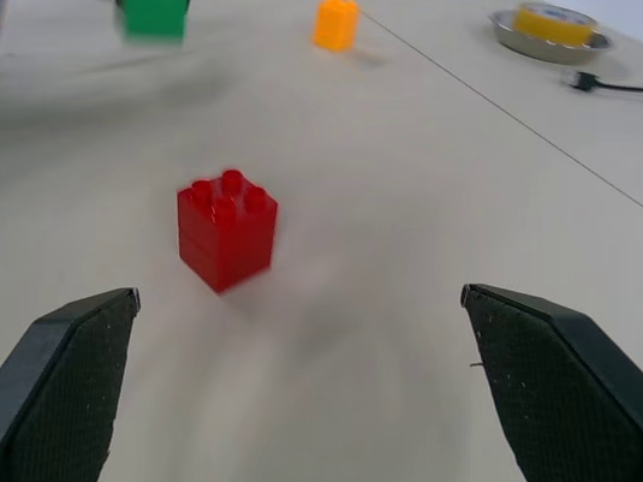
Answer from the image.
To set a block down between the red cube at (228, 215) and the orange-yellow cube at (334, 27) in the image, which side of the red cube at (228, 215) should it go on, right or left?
Right

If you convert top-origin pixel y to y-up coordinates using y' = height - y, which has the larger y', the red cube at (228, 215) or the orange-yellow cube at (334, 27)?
The orange-yellow cube

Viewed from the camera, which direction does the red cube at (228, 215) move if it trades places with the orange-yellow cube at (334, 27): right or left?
Right

